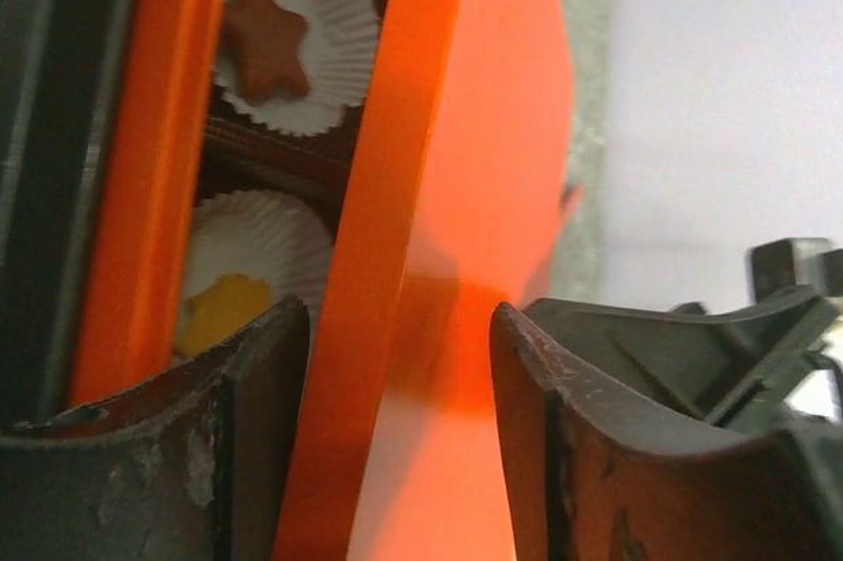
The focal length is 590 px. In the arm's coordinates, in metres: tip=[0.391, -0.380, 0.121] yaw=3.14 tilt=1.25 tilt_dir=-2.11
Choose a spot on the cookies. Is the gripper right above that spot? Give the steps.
Cookies: pixel (219, 310)
Where the gripper would land: (398, 308)
Offset right in the image ≈ 0.013 m (measured parallel to the ground, though from here the point appears left of the landing spot)
Offset up in the image ≈ -0.005 m
Image right, in the arm's axes = (cos(yaw), sin(yaw)) = (cos(3.14), sin(3.14)) = (-1.000, 0.002)
Image up, in the arm's axes = (-sin(yaw), cos(yaw)) = (-0.002, -1.000)
Move = offset right * image right + offset up * image up = 0.013 * (-1.000, 0.002) + (-0.005) * (-0.002, -1.000) = (-0.013, 0.005) m
New position = tip + move = (0.391, -0.380) + (-0.013, 0.005) = (0.378, -0.375) m
Distance to move = sqrt((-0.013)^2 + 0.005^2) = 0.014 m
Lined up (within 0.02 m)? 0.014 < 0.02, so yes
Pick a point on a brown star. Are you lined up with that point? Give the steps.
Brown star: pixel (263, 45)
Where the gripper would land: (398, 308)
Offset right in the image ≈ 0.023 m (measured parallel to the ground, though from here the point appears left of the landing spot)
Offset up in the image ≈ 0.094 m
Image right, in the arm's axes = (cos(yaw), sin(yaw)) = (cos(3.14), sin(3.14)) = (-1.000, 0.002)
Image up, in the arm's axes = (-sin(yaw), cos(yaw)) = (-0.002, -1.000)
Move = offset right * image right + offset up * image up = 0.023 * (-1.000, 0.002) + 0.094 * (-0.002, -1.000) = (-0.023, -0.094) m
New position = tip + move = (0.391, -0.380) + (-0.023, -0.094) = (0.368, -0.474) m
Distance to move = sqrt((-0.023)^2 + (-0.094)^2) = 0.097 m
Lined up (within 0.02 m)? 0.097 >= 0.02, so no
